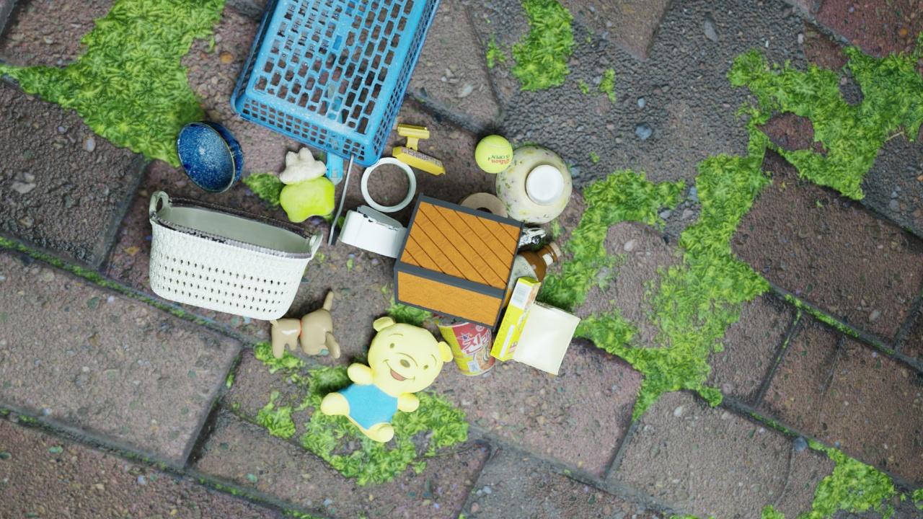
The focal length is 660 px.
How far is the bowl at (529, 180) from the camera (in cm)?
117.6
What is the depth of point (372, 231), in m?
1.052
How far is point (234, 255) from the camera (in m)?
0.951
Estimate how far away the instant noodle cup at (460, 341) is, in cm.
116.8
